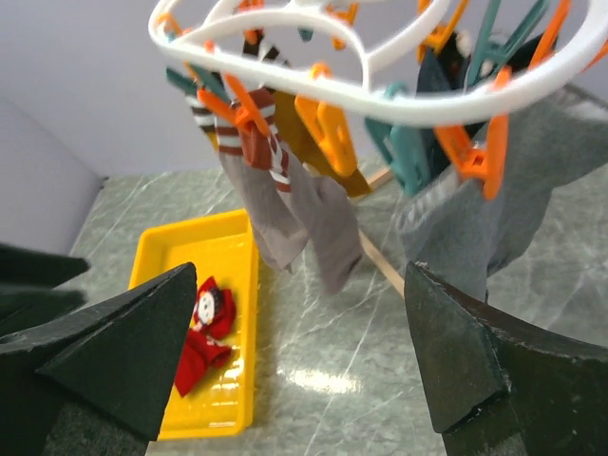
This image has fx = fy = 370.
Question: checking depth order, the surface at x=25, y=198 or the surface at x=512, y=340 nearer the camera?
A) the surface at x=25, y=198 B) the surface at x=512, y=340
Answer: B

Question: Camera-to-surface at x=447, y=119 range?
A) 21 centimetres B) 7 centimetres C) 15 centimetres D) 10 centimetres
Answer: C

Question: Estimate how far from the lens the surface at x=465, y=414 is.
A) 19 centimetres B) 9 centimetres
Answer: B

